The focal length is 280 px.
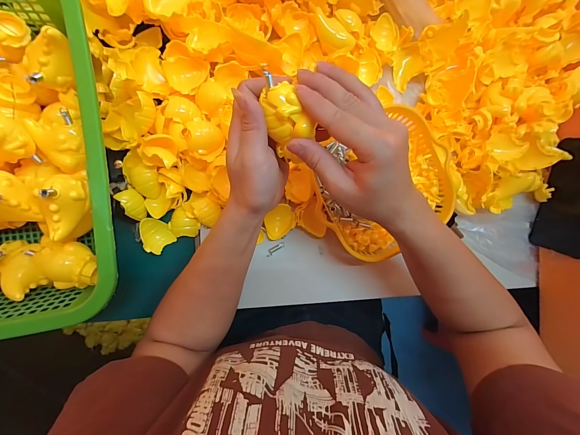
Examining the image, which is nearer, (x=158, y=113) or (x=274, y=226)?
(x=158, y=113)

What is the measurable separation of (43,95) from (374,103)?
352 millimetres

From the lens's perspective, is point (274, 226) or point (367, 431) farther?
point (274, 226)

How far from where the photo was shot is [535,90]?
387mm

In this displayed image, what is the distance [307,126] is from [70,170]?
25.7cm

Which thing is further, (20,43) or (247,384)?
(20,43)

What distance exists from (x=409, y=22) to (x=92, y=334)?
1231mm

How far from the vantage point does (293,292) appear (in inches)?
15.72

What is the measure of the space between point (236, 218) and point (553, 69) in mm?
512

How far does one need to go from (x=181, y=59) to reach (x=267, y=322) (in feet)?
1.159

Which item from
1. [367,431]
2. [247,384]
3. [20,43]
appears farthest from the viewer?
[20,43]

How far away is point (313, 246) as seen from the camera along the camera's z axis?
402 mm

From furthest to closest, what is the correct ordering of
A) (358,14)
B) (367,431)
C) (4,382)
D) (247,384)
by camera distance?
(4,382) > (358,14) > (247,384) > (367,431)

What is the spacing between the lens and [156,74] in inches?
13.18

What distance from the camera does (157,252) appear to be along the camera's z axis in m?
0.356

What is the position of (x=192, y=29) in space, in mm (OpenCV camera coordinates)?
(-112, -217, 325)

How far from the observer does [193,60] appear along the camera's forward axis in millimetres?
331

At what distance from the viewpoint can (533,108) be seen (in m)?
0.364

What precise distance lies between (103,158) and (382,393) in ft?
1.162

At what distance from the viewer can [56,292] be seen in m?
0.317

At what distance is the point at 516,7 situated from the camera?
14.78 inches

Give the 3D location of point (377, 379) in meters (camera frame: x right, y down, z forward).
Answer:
(0.089, 0.165, 0.287)

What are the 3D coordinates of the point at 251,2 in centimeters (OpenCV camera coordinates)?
(-4.7, -26.3, 34.4)
